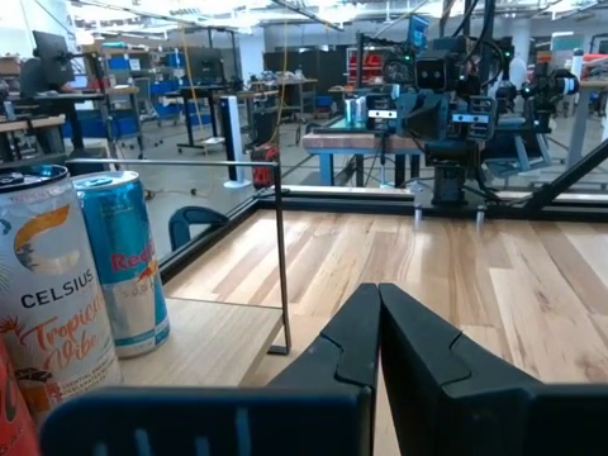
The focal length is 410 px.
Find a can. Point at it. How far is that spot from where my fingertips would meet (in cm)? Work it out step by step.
Where the fingertips would meet: at (380, 303), depth: about 11.0 cm
Can: at (109, 189), depth: about 27.7 cm
Ahead = object depth - fingertip depth = 27.7 - 11.0 = 16.7 cm
Right of the fingertips: about -16.8 cm
Down from the fingertips: about -4.8 cm
Straight-line distance = sqrt(ahead^2 + right^2 + down^2) = sqrt(16.7^2 + (-16.8)^2 + (-4.8)^2) = 24.2 cm
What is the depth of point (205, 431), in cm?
3.5
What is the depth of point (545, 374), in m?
0.352
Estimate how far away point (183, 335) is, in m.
0.343
